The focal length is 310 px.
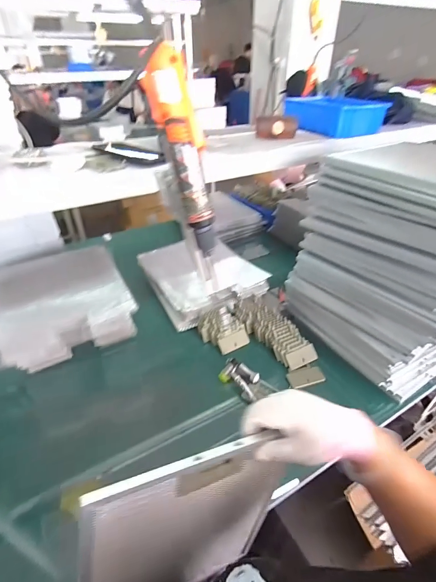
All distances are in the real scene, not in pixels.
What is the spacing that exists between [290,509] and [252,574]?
929mm

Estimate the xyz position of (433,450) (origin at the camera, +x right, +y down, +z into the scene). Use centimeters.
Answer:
(55.5, 41.1, 80.5)

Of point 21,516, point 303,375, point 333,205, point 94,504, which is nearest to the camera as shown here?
point 94,504

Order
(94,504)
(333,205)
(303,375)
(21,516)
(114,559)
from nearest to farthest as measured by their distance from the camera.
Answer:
(94,504), (114,559), (333,205), (303,375), (21,516)

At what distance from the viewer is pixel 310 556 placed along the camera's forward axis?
986 millimetres

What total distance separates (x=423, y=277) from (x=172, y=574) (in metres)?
0.624

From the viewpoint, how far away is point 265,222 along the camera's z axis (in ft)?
4.477

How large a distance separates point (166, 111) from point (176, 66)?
4.0 centimetres

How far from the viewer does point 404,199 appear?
0.533 meters

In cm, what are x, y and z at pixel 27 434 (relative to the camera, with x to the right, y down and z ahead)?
(-55.5, 41.9, 91.2)

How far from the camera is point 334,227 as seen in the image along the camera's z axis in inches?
26.43

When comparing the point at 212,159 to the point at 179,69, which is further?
the point at 212,159

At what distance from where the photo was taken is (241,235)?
4.335 ft

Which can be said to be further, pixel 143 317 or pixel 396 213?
pixel 143 317

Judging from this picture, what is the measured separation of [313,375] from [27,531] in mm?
920

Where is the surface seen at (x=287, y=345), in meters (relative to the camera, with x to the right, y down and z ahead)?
(0.176, 0.138, 0.790)

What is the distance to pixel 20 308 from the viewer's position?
26.85 inches

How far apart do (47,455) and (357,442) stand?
925 mm

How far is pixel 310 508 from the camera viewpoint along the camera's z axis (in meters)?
1.024

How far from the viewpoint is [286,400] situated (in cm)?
39.8

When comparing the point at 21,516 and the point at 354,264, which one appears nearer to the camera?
the point at 354,264

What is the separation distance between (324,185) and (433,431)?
720 mm

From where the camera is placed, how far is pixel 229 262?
1040 millimetres
